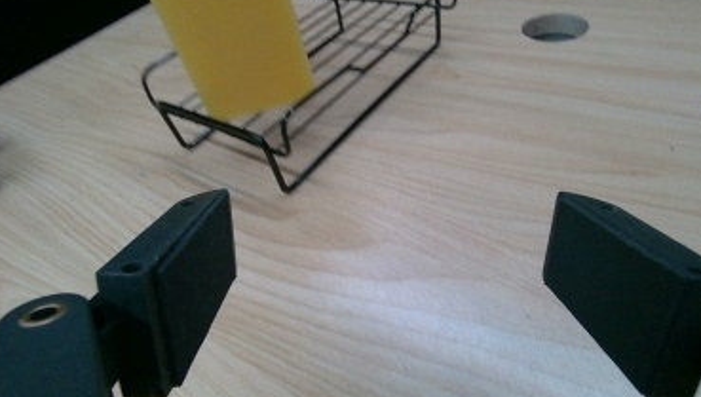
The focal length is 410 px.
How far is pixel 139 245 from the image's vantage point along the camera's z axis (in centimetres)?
7.3

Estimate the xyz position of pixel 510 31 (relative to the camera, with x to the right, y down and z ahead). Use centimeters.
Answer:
(13.4, -14.0, 34.2)

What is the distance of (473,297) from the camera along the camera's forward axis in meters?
0.18

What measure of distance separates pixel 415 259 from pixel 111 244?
0.625 ft

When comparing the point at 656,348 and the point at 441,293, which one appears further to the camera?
the point at 441,293

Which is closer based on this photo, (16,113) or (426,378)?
(426,378)

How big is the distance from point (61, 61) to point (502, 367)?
1.931 feet

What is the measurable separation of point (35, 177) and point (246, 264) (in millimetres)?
234

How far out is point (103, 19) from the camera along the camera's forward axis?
0.74 meters

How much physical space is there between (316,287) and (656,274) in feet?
0.51

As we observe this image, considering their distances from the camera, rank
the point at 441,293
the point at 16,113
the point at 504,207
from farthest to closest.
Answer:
1. the point at 16,113
2. the point at 504,207
3. the point at 441,293

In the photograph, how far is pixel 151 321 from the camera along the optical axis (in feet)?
0.22

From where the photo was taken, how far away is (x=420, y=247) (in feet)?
0.69

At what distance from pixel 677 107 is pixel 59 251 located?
393mm

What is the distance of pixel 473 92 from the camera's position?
0.29 meters

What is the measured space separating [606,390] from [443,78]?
0.758 ft

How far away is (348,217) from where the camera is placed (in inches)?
9.19

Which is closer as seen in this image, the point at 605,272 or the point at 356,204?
the point at 605,272

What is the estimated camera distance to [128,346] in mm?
67

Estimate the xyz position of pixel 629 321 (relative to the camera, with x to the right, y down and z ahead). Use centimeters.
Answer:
(5.1, 2.2, 7.4)

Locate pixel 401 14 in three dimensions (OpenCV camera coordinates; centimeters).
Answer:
(5.1, -18.2, 40.5)

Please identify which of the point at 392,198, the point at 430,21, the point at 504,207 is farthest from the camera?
the point at 430,21

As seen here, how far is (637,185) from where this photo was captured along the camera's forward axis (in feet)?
0.68
